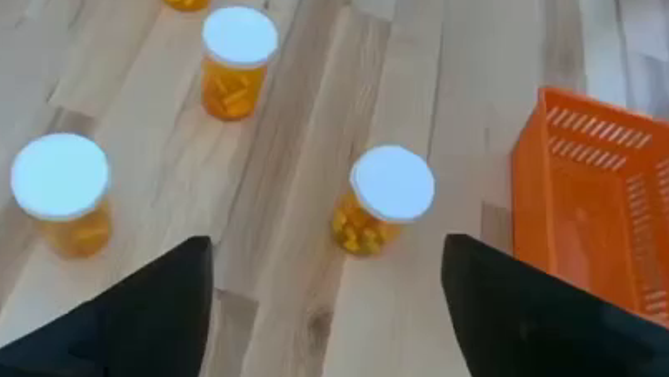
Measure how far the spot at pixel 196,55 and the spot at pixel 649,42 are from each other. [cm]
Around 43 cm.

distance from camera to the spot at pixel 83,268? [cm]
Around 29 cm.

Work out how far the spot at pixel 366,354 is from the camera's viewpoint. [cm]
Around 32 cm.

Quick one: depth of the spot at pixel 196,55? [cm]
Around 38 cm.

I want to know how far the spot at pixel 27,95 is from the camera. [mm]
Around 329 mm.

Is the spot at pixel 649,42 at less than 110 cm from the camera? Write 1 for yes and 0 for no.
1

